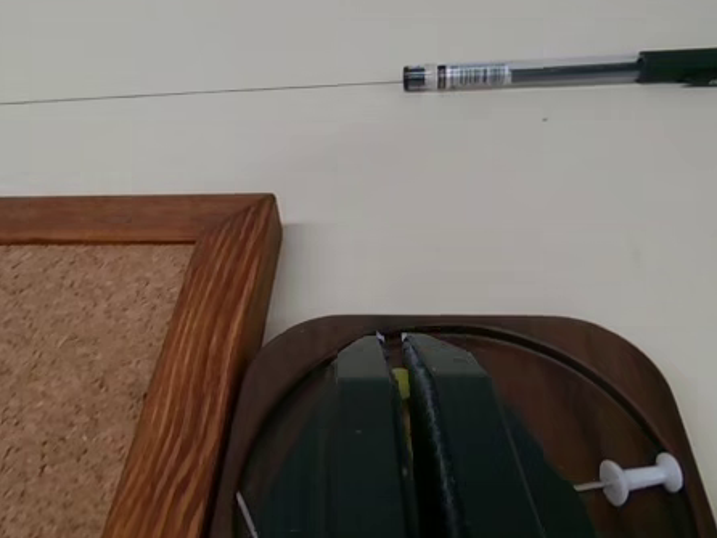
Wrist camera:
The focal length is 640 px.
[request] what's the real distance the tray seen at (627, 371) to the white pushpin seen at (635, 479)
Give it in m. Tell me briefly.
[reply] The distance from the tray seen at (627, 371) to the white pushpin seen at (635, 479) is 0.025m.
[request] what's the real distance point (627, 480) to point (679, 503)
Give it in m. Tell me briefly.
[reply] The distance from point (627, 480) to point (679, 503) is 0.010m.
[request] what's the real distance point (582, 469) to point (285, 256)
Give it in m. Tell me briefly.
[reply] The distance from point (582, 469) to point (285, 256) is 0.096m.
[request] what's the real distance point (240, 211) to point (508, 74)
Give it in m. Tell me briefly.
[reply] The distance from point (240, 211) to point (508, 74) is 0.120m.
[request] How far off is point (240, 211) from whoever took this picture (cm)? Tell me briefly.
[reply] Point (240, 211) appears at a camera distance of 16.8cm.
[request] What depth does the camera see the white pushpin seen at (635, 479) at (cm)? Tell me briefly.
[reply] Seen from the camera, the white pushpin seen at (635, 479) lies at a depth of 11.7cm.
